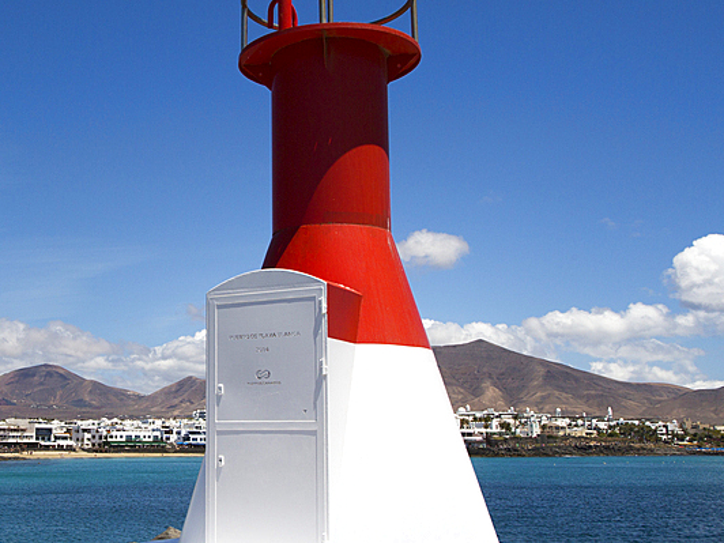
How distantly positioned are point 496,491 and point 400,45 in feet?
159

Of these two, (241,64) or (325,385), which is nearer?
(325,385)

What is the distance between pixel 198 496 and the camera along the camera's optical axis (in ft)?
26.5

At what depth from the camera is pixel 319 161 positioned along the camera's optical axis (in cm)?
833

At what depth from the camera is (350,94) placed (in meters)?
8.42

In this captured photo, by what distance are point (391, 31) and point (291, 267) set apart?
2.19 meters

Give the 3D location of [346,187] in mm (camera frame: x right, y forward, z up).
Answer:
(-145, 8335, 728)

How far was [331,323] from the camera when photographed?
25.2ft

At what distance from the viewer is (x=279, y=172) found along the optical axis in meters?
8.56

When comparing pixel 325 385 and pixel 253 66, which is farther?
pixel 253 66

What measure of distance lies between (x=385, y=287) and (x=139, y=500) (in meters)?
41.1

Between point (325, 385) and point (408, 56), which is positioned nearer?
point (325, 385)

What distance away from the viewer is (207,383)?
7.87m

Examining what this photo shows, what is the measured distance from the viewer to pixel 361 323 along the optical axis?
7.87 meters

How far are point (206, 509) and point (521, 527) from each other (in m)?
24.9

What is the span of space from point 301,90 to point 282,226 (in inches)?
47.1

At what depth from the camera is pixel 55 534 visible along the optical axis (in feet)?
92.9

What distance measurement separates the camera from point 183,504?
43.1 m

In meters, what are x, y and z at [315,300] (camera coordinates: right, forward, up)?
(-0.38, 7.56, -0.22)

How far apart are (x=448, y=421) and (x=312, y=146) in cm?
260

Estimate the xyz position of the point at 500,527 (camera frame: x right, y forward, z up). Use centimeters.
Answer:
(438, 3148, -821)
